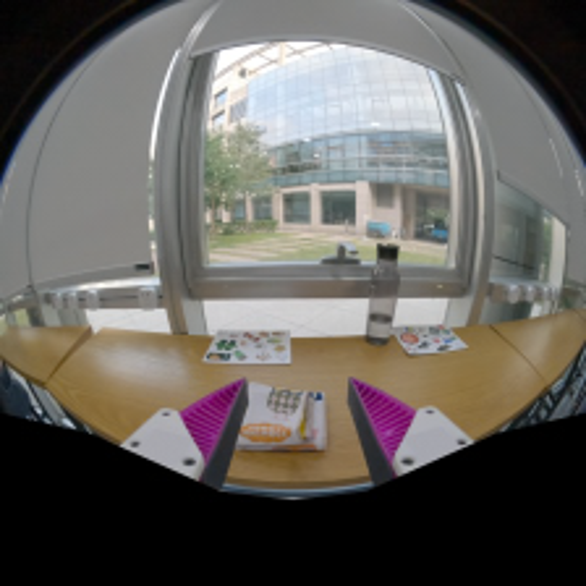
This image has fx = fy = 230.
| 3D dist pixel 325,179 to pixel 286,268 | 27.9 cm |
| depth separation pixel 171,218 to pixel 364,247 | 12.0 cm |
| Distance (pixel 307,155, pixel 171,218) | 41.3 cm |
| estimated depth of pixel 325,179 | 58.7 cm |
